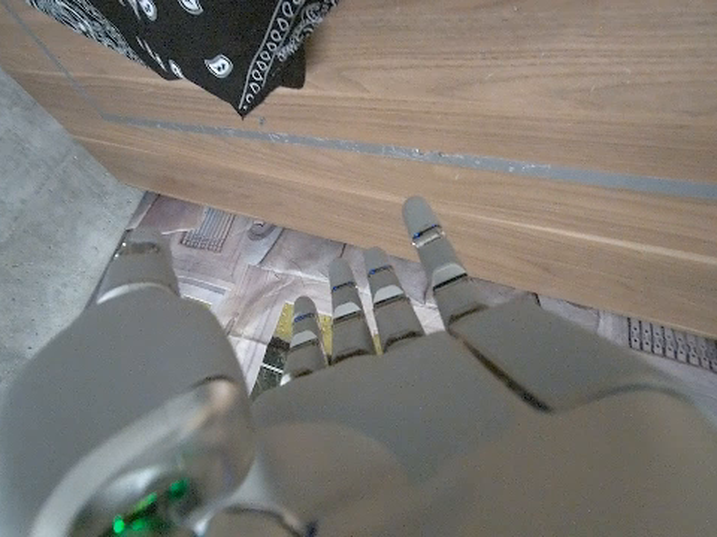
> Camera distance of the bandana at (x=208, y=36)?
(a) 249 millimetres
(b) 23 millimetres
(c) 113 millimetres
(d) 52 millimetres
(a)
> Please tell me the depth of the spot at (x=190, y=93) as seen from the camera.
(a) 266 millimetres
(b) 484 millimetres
(b)
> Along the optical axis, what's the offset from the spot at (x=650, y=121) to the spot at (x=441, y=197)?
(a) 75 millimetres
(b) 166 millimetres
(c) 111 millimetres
(b)
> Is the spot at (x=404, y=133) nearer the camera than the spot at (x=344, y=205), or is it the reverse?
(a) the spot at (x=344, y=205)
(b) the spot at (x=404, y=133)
(b)
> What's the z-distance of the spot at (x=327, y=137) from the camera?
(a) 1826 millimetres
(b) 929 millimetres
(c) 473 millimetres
(c)
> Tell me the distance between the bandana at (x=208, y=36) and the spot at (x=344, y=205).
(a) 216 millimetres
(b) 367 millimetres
(b)
